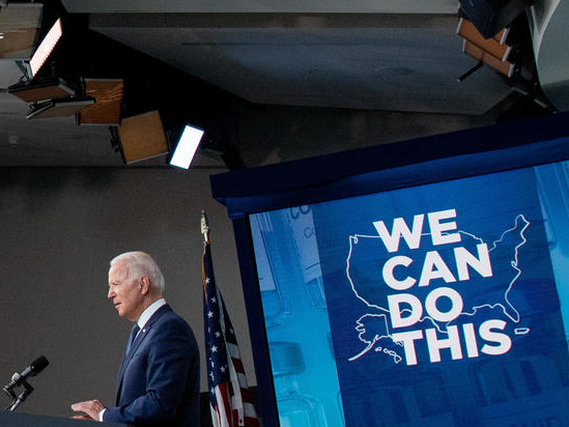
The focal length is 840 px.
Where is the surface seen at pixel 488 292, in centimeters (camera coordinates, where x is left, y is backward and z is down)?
(-52, -212, 20)

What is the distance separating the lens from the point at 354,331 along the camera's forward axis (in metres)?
2.18

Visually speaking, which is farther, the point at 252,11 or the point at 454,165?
the point at 252,11

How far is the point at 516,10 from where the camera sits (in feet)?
13.9

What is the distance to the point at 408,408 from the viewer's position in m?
2.11

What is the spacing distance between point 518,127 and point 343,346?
0.72m

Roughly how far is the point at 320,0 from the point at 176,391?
300 cm

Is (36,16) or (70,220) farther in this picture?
(70,220)

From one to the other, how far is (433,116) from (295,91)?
1242 millimetres

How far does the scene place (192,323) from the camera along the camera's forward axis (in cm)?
807

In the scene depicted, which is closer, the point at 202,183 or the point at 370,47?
the point at 370,47

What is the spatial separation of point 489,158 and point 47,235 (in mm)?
6707

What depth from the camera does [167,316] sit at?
3098mm

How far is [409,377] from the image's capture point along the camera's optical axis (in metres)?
2.12

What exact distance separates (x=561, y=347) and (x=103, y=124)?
5017 millimetres

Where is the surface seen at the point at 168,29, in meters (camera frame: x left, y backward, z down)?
(0.80, -5.81, -1.27)

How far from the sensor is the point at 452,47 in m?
5.65

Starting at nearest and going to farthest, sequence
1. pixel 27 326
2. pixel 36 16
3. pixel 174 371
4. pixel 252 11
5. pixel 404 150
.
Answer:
pixel 404 150
pixel 174 371
pixel 36 16
pixel 252 11
pixel 27 326

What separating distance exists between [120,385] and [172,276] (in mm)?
5107

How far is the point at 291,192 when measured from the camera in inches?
88.8

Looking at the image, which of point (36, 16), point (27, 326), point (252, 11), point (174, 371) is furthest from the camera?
point (27, 326)

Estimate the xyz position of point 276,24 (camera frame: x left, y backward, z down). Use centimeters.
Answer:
(6, -559, -126)

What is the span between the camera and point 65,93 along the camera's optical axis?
5416 mm
